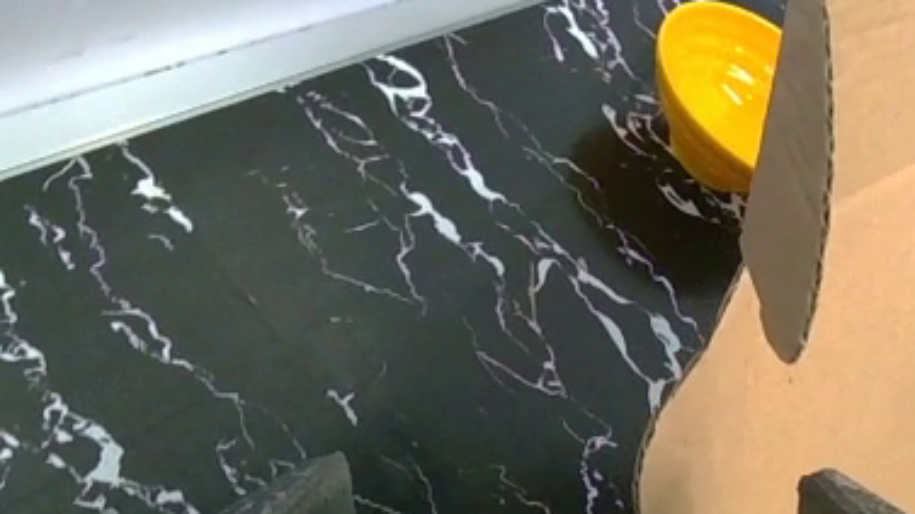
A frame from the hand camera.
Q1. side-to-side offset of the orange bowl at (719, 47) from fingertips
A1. For the orange bowl at (719, 47): 69 millimetres right.

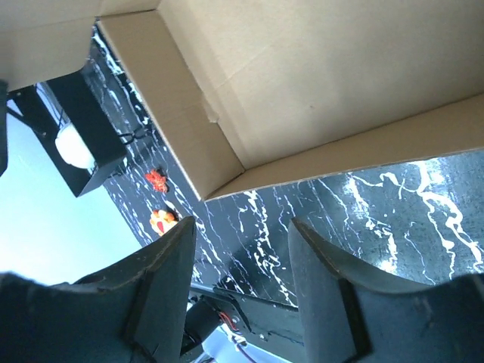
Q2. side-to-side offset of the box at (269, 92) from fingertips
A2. For the box at (269, 92): 22 millimetres right.

